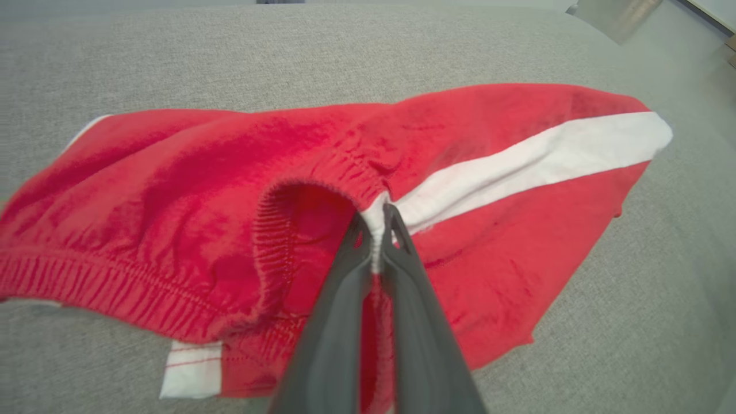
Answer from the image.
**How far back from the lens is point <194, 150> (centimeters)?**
12.1 cm

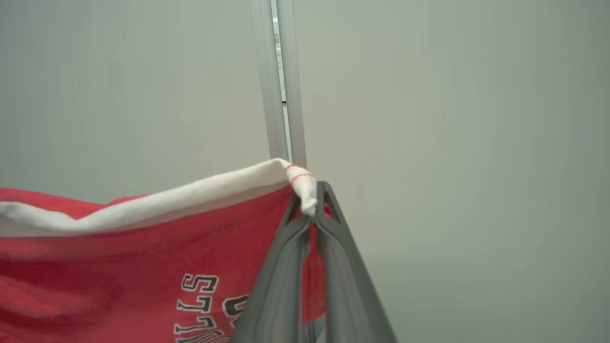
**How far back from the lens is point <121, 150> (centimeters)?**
54.7 cm

